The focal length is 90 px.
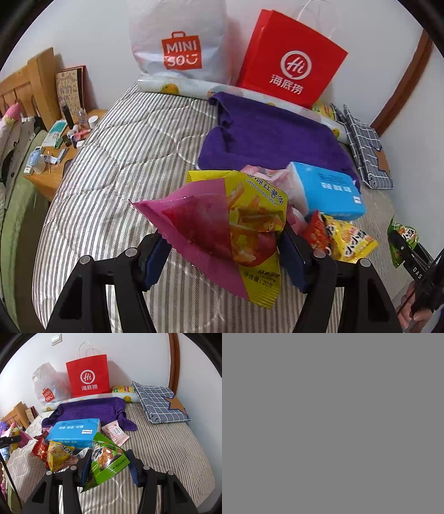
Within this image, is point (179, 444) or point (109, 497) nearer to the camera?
point (109, 497)

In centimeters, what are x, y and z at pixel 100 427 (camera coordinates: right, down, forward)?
(-2.7, -0.6, 24.8)

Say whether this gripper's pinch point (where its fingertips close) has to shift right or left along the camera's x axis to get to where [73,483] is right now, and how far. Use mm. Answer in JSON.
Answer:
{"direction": "left", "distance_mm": 30}

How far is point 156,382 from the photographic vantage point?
18.96 inches

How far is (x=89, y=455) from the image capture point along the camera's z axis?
0.10 metres

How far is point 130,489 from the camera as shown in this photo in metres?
0.15

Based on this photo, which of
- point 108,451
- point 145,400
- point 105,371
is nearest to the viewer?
point 108,451

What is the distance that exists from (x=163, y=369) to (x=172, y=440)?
0.52 metres

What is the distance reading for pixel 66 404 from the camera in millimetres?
428

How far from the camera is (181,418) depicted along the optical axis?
28.1 centimetres

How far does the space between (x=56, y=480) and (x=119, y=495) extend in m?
0.14

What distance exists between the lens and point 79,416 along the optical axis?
0.36 meters

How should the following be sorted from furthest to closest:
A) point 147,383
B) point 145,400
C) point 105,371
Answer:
point 147,383
point 105,371
point 145,400

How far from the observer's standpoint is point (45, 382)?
0.34 metres

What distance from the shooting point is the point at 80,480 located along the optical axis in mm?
62

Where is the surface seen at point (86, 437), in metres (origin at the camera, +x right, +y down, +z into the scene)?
(-0.053, 0.018, 0.192)

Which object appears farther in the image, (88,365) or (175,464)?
(88,365)

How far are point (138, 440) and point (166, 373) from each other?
57.7 cm

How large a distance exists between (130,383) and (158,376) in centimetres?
22.2

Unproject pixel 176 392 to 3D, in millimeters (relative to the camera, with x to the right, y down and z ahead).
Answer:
(497, -273, 440)

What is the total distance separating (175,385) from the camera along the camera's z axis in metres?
0.42

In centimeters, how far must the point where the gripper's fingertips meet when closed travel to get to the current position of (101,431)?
13.9

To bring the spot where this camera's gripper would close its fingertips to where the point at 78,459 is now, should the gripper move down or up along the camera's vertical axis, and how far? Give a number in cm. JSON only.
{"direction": "down", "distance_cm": 3.6}

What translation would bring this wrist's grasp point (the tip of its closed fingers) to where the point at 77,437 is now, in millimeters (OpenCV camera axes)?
(-77, -17, 63)

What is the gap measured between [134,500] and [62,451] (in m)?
0.19

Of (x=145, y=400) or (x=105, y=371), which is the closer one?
(x=145, y=400)

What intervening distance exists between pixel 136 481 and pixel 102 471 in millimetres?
34
